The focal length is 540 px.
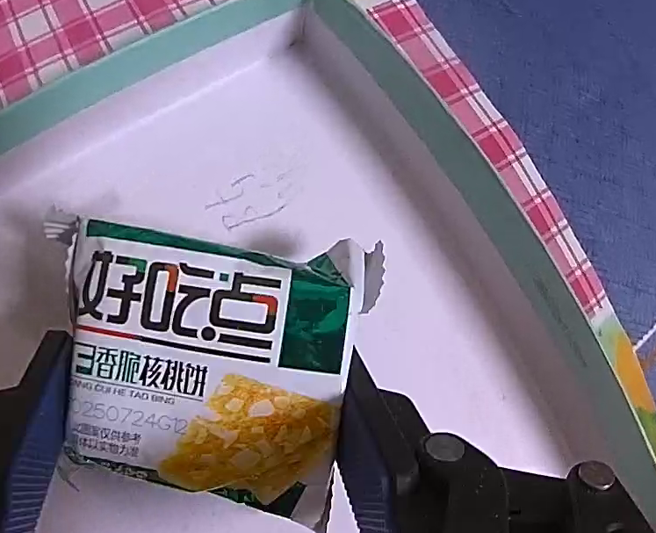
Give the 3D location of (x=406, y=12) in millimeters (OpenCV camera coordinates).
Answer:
(31, -85, 172)

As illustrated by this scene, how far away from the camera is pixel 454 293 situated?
5.81 inches

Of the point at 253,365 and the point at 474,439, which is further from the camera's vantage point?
the point at 474,439

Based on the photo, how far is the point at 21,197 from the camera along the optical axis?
0.431 feet

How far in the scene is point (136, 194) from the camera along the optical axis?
0.138m

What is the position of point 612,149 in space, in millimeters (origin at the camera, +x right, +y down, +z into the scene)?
(106, -37, 174)

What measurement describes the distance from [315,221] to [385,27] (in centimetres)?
7.5

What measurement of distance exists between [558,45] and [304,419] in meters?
0.165

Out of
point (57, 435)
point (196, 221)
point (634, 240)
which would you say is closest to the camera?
point (57, 435)

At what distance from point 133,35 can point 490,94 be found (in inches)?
4.69

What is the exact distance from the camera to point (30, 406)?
0.260ft

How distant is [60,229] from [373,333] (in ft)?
0.272

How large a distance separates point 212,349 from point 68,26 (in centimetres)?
12.3

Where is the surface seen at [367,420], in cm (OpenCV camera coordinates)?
(0.8, 2.7, 9.3)

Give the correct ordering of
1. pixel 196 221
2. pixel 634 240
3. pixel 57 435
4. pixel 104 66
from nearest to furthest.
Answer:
pixel 57 435, pixel 104 66, pixel 196 221, pixel 634 240

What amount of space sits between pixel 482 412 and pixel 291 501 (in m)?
0.062

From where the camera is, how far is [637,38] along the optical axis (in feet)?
0.634

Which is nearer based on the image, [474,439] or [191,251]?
[191,251]

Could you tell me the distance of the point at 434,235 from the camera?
0.149 metres

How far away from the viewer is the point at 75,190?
0.443 feet

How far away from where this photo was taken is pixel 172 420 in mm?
98

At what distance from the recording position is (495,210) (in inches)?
5.19

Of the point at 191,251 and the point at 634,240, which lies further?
the point at 634,240
